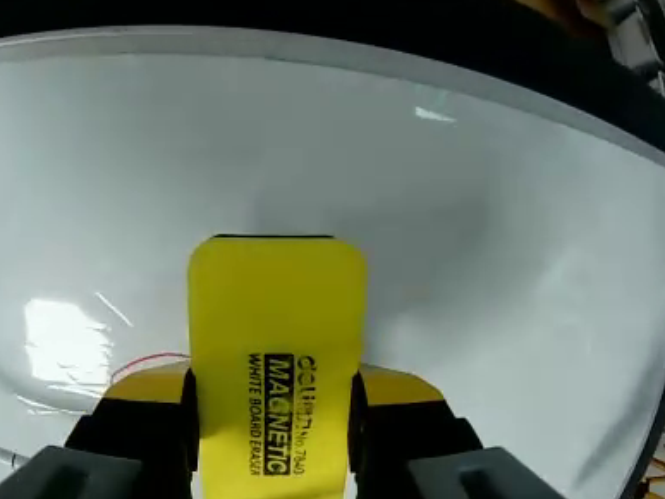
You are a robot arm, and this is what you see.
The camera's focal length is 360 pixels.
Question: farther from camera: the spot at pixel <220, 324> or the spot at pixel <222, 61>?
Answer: The spot at pixel <222, 61>

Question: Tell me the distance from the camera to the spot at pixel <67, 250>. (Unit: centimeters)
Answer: ~13.0 cm

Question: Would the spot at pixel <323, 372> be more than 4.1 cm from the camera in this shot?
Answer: Yes

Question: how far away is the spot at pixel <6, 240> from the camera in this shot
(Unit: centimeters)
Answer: ~12.0 cm

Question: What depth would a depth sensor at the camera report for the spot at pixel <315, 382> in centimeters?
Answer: ~9.2 cm

